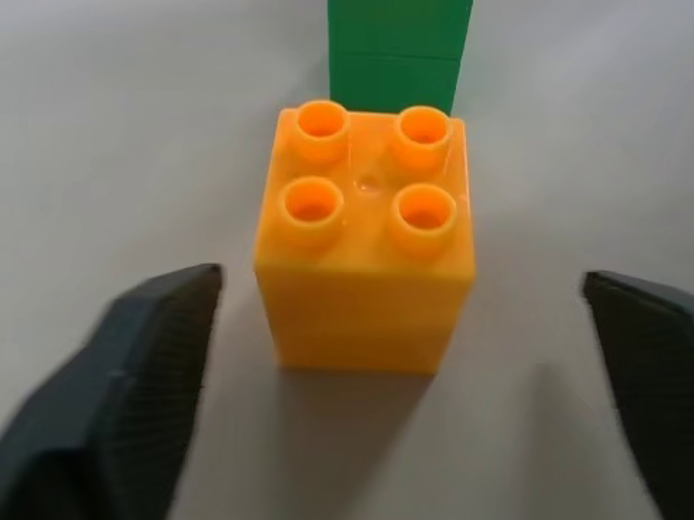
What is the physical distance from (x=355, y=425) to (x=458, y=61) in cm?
8.2

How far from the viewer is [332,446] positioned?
100 millimetres

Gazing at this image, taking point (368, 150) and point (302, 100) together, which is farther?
point (302, 100)

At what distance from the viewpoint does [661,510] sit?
0.076 metres

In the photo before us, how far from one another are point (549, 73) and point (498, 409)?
9.4 cm

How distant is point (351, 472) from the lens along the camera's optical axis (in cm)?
9.7

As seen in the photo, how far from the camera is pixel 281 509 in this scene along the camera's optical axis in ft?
0.308

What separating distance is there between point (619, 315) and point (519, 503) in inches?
1.37

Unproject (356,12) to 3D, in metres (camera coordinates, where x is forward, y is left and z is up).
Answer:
(0.118, -0.002, 0.053)

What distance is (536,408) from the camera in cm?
9.9

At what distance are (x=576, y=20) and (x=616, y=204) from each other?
0.068m

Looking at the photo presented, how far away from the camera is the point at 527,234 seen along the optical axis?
4.70 inches

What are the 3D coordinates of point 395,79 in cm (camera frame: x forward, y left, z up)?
(13.2, -1.1, 4.3)

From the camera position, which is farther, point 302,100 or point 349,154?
point 302,100

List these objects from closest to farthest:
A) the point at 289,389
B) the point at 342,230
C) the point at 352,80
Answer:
the point at 342,230
the point at 289,389
the point at 352,80

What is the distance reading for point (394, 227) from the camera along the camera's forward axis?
7.9 cm

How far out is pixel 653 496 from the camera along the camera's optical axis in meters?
0.078

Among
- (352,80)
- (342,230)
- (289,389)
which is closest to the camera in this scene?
(342,230)

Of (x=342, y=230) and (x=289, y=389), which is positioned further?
(x=289, y=389)

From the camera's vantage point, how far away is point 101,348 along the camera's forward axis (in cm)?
6.9

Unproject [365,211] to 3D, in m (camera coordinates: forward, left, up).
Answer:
(0.085, -0.003, 0.007)

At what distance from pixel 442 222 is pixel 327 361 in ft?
0.117

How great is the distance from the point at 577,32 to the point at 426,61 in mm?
59
